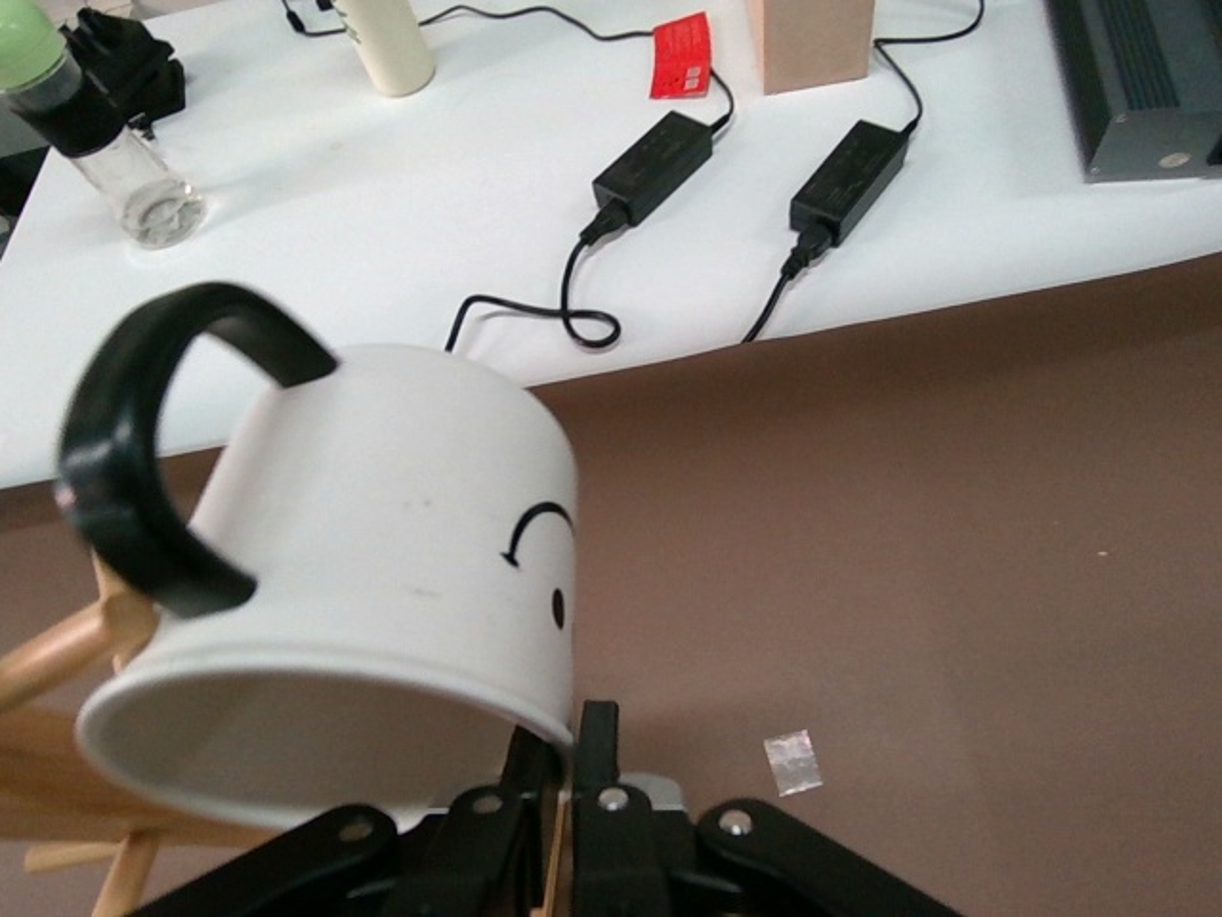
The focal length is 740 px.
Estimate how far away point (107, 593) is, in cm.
11.8
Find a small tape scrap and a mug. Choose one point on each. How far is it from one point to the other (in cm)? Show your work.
Small tape scrap: at (791, 755), depth ~ 40.3 cm
Mug: at (363, 591), depth ~ 12.3 cm
Offset in the image plane ~ 19.4 cm
Depth offset = 40.3 - 12.3 = 28.0 cm
Total distance = sqrt(offset in the image plane**2 + depth offset**2) = sqrt(19.4**2 + 28.0**2) = 34.1 cm
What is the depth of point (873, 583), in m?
0.442
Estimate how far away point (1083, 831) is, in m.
0.363
